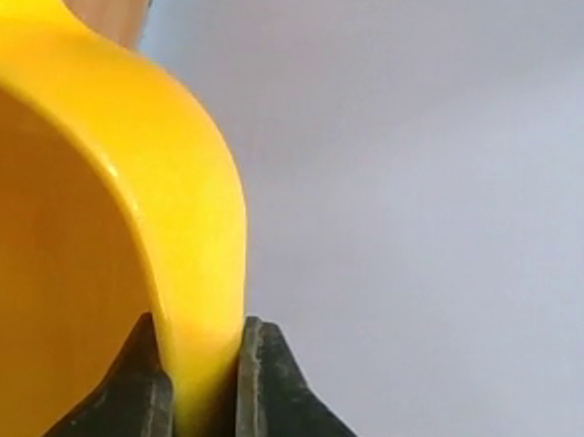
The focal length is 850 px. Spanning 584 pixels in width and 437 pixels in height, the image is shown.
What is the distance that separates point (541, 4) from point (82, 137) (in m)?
0.57

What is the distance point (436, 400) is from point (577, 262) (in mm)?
129

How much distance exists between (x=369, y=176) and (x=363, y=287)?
0.08 meters

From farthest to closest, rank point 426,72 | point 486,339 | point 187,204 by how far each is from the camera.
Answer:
1. point 426,72
2. point 486,339
3. point 187,204

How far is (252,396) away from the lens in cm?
10.5

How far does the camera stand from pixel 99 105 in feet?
0.34

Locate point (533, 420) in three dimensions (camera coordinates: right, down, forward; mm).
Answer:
(153, 130, 560)

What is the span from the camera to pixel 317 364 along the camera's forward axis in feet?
1.98

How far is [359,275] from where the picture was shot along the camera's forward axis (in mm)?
608

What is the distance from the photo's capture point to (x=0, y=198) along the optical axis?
13.8 cm

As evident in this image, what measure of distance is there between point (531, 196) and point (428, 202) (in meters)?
0.07

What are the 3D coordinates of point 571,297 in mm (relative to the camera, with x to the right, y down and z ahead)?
(179, 52, 569)

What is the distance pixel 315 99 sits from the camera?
64.3 cm

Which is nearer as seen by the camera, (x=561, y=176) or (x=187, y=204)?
(x=187, y=204)

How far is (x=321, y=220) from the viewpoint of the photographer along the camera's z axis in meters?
0.62

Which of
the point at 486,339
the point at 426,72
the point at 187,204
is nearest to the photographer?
the point at 187,204

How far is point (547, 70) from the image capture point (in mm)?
602

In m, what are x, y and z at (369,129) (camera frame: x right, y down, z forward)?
(0.054, -0.064, 0.627)

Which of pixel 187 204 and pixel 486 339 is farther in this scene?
pixel 486 339

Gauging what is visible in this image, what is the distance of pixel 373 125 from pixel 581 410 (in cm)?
23.7

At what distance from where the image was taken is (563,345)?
22.22 inches

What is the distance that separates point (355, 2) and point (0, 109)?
55.1 centimetres
